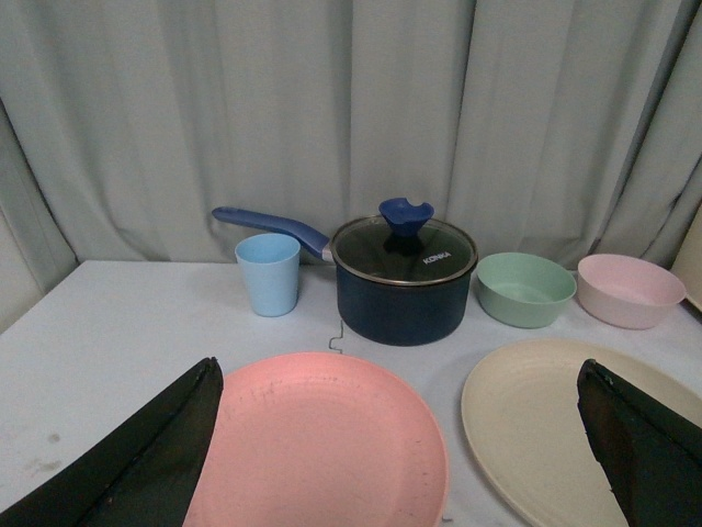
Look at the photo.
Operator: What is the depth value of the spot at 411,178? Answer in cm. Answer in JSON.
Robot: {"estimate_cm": 55.5}
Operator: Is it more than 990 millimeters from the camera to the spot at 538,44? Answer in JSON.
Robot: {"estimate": false}
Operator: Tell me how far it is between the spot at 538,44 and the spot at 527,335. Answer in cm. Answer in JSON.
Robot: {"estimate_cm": 32.1}
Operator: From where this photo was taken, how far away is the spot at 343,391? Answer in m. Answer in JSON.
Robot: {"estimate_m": 0.428}
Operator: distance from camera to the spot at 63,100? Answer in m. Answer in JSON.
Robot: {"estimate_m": 0.504}
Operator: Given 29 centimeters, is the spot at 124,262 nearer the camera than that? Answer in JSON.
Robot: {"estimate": false}
